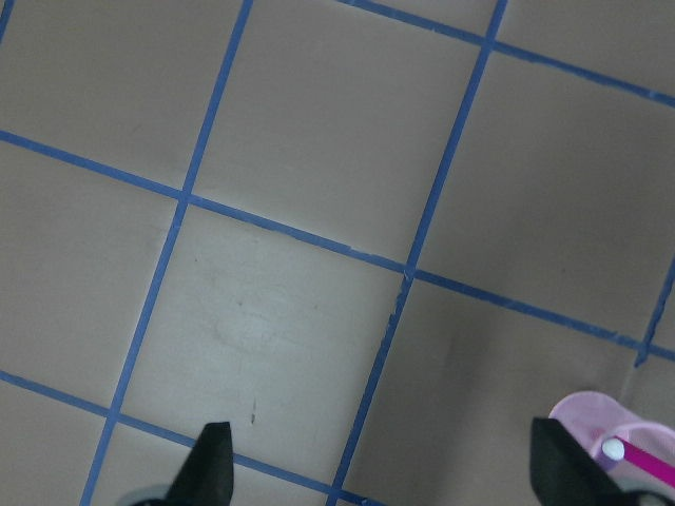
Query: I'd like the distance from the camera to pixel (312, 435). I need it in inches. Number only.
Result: 19.5
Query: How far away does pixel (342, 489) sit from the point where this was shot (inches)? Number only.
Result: 19.5
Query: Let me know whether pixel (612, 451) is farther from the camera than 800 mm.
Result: No
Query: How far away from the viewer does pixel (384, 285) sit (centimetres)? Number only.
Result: 48.8
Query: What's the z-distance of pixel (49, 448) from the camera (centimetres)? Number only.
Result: 50.8
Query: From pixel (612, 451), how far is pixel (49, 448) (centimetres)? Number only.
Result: 53.1
